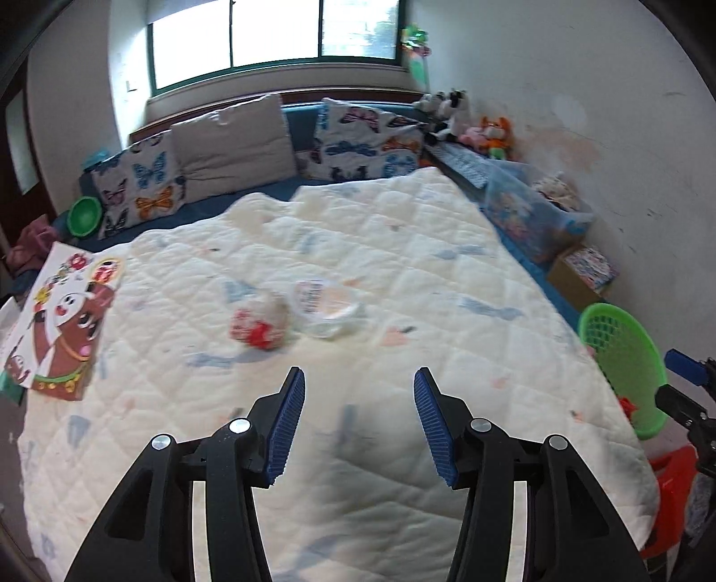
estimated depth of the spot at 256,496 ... 0.162 m.
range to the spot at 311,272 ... 0.326 m.
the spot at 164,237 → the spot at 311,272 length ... 0.288 m.
